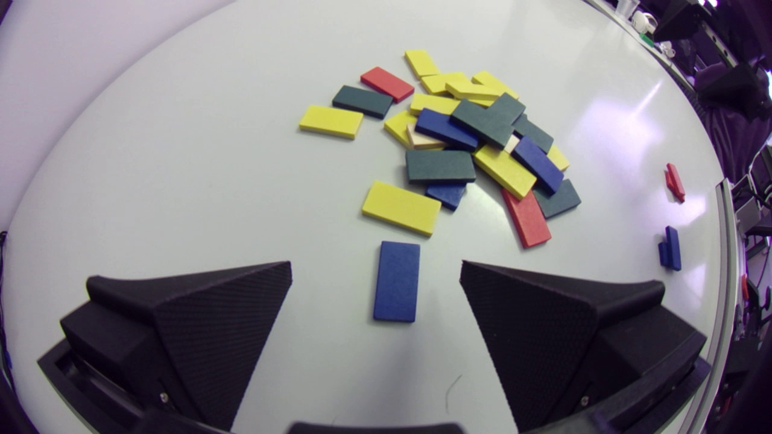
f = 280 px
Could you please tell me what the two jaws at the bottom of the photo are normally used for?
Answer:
They are normally used for gripping and holding objects.
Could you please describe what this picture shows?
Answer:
A pile of coloured rectangular blocks lies on a white table, with a single blue block between two black gripper jaws.
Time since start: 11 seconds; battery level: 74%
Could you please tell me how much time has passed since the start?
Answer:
11 seconds
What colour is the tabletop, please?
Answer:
White
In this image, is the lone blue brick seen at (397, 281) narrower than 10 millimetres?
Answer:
No.
